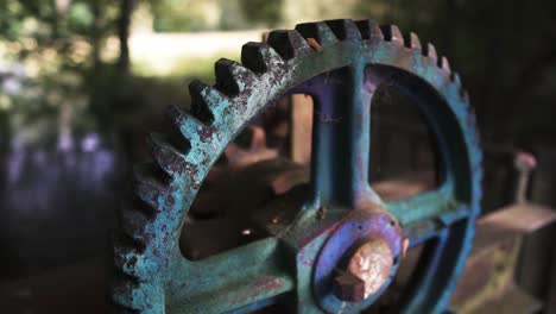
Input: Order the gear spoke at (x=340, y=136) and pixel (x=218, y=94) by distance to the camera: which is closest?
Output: pixel (x=218, y=94)
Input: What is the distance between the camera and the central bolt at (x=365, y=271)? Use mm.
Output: 885mm
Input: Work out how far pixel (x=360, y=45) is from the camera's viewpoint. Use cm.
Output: 82.2cm
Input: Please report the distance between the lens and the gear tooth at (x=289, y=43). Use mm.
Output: 772mm
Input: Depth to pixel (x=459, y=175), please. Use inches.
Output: 41.1in
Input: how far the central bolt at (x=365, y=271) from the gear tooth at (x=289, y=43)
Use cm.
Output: 31.0cm
